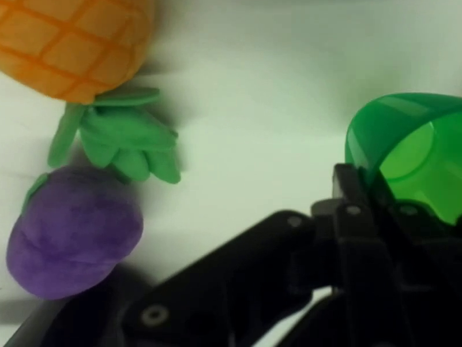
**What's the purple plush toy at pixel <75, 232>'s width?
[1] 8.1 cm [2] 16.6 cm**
1

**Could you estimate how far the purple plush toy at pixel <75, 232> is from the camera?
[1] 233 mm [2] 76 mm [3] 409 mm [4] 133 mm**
1

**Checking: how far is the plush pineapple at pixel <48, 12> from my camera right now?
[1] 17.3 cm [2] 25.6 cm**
1

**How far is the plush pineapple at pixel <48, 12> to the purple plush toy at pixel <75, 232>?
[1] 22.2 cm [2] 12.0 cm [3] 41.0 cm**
2

